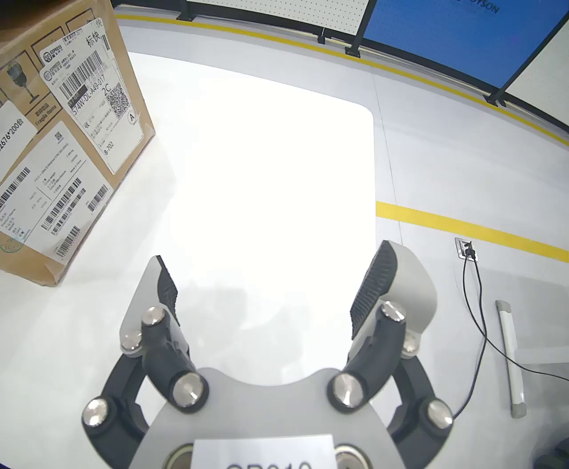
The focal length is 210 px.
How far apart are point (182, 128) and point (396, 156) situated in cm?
133.2

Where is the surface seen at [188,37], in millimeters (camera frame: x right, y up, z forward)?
(-677, 1506, 1545)

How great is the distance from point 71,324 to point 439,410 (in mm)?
270

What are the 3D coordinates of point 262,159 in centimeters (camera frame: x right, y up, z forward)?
(-2.2, 10.3, 30.5)

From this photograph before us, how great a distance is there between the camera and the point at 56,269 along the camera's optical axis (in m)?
0.196

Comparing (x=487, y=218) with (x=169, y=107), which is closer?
(x=169, y=107)

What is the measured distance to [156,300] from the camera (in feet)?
0.290

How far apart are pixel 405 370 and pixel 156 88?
46.6 cm

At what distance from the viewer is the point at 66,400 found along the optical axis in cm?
16.3

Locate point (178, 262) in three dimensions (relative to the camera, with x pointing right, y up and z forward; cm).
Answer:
(-10.3, -3.2, 22.6)

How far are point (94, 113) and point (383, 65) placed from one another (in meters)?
2.328

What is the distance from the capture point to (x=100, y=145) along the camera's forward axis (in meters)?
0.221

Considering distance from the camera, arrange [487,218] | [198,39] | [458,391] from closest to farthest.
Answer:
[458,391] → [487,218] → [198,39]

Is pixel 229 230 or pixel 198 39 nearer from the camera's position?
pixel 229 230

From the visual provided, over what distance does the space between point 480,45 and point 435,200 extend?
169.0cm

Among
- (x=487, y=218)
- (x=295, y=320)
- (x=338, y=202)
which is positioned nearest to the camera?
(x=295, y=320)

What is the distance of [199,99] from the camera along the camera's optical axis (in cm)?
34.5

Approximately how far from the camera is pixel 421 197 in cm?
116.0

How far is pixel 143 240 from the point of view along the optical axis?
23.1 centimetres

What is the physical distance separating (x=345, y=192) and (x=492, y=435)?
1127mm

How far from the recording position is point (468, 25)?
4.814ft

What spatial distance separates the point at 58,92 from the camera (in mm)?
159
